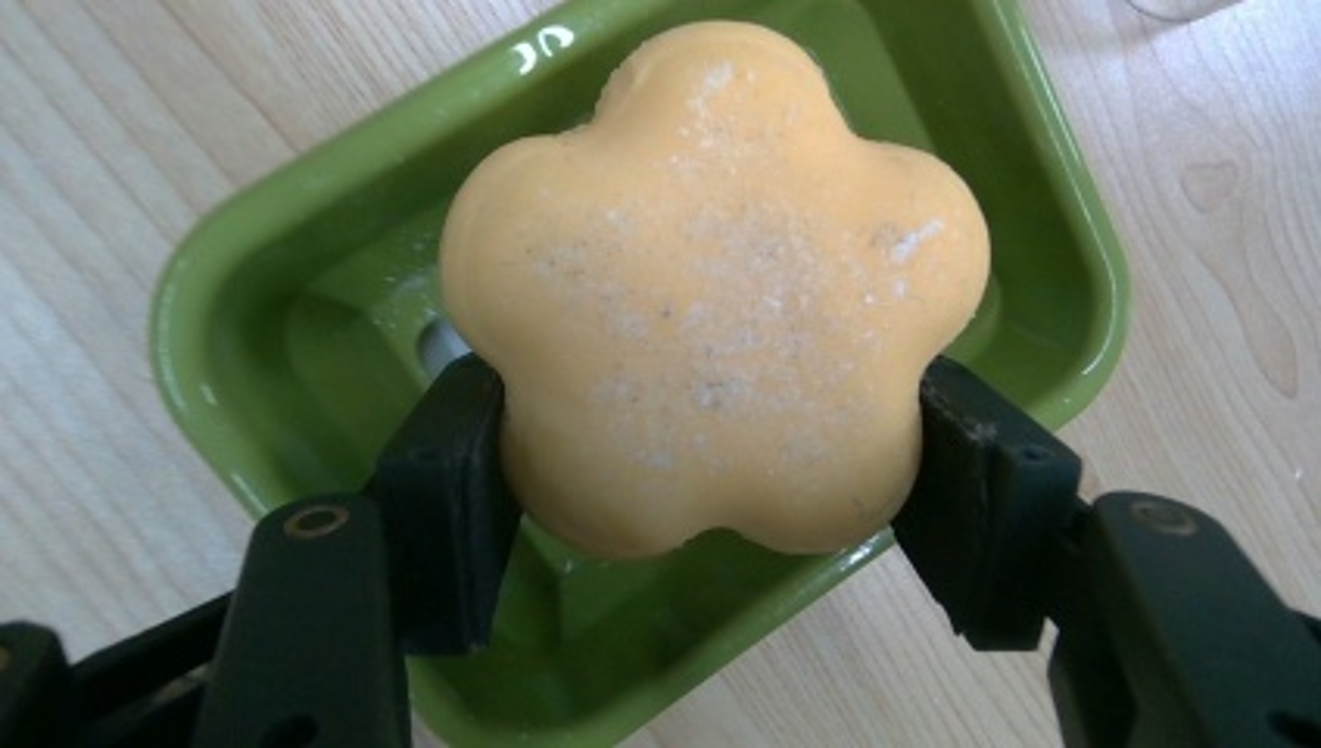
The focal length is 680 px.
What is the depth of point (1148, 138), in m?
0.147
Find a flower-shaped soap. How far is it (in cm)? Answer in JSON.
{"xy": [711, 257], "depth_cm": 5.8}
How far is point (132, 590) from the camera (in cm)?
11.7
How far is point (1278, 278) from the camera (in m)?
0.157
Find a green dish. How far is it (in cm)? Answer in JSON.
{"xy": [294, 297], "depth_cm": 9.8}
